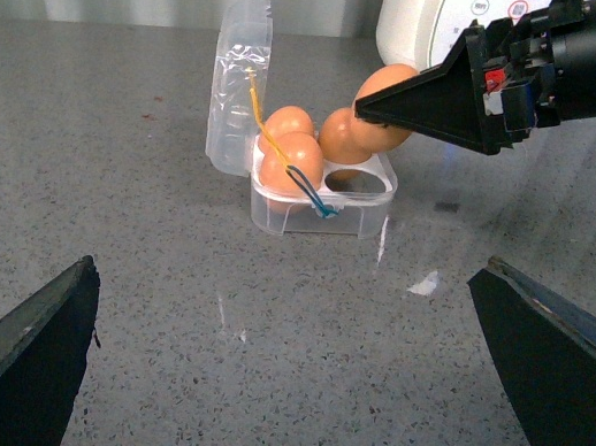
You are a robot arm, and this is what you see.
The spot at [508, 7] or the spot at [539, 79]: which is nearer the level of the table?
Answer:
The spot at [508, 7].
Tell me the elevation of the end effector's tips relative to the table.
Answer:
13.0 cm.
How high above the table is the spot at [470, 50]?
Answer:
14.1 cm.
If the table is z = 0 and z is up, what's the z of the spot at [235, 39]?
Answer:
12.8 cm.
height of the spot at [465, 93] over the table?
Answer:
11.8 cm.
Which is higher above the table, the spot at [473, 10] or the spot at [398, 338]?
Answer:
The spot at [473, 10].
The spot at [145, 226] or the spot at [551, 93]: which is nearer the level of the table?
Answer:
The spot at [145, 226].
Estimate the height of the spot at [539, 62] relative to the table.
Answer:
14.1 cm.
